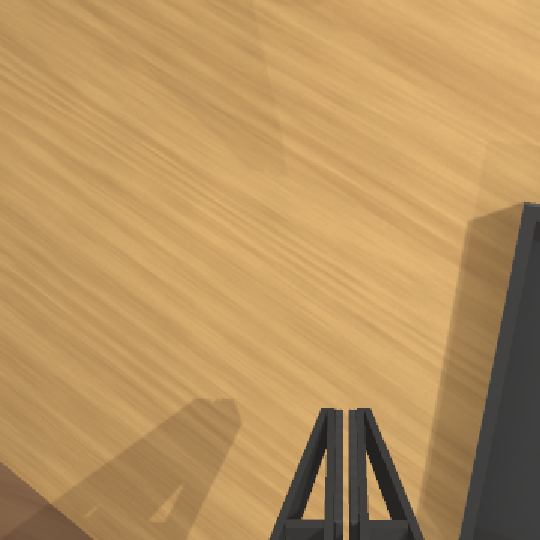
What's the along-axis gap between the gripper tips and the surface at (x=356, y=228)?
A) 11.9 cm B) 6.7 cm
B
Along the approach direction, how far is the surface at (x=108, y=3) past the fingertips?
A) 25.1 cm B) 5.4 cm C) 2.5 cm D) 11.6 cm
D
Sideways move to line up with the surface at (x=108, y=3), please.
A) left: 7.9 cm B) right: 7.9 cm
A
